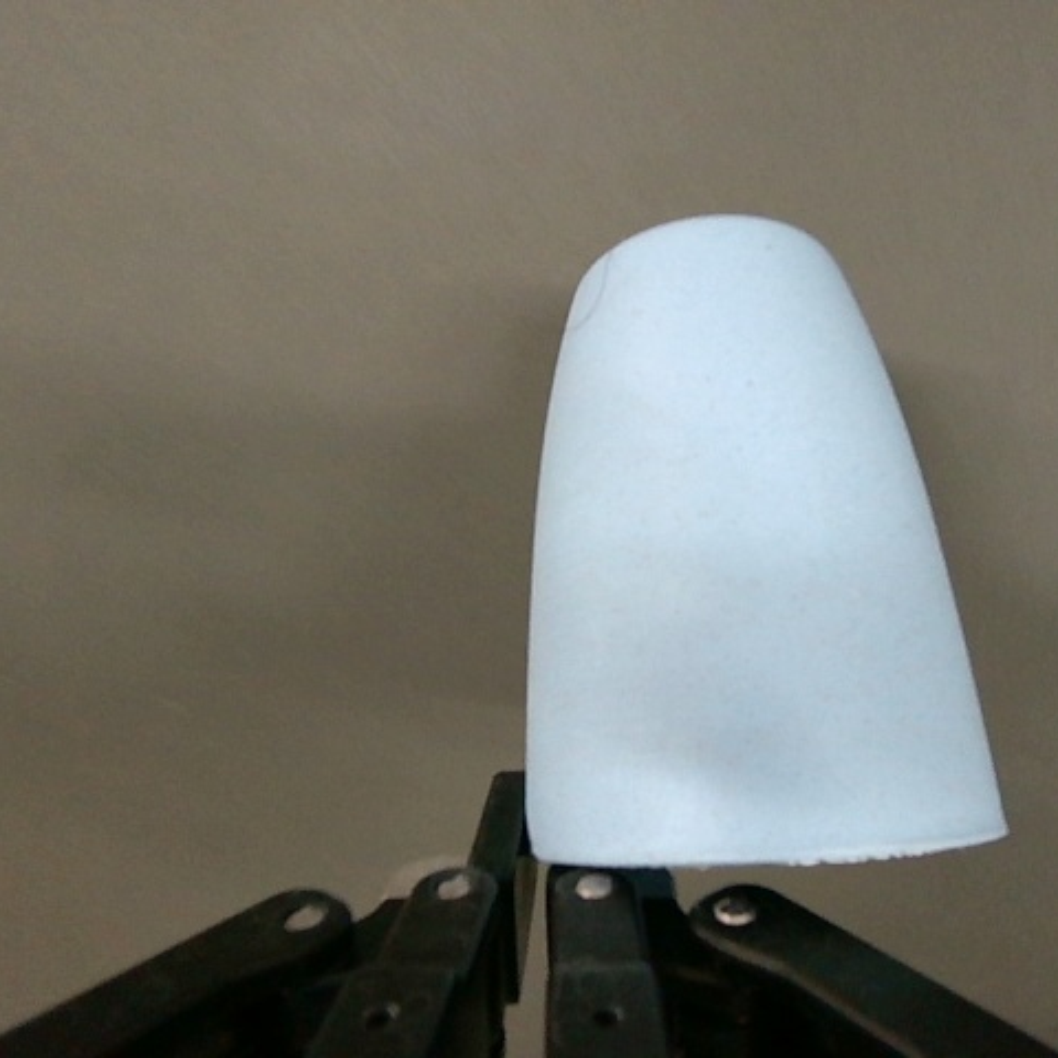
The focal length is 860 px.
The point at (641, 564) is 4.7 in above the table.
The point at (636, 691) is 5.1 in above the table.
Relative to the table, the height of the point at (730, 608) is 4.9 in.
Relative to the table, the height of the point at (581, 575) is 4.6 in.
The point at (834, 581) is 4.8 in above the table.
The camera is 9.1 in above the table.
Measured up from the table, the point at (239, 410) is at 0.0 in.
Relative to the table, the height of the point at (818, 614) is 4.9 in.
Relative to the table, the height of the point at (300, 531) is 0.0 in.
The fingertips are 3.5 in off the table.
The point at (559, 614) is 4.6 in above the table.
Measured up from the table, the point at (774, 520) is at 4.6 in.
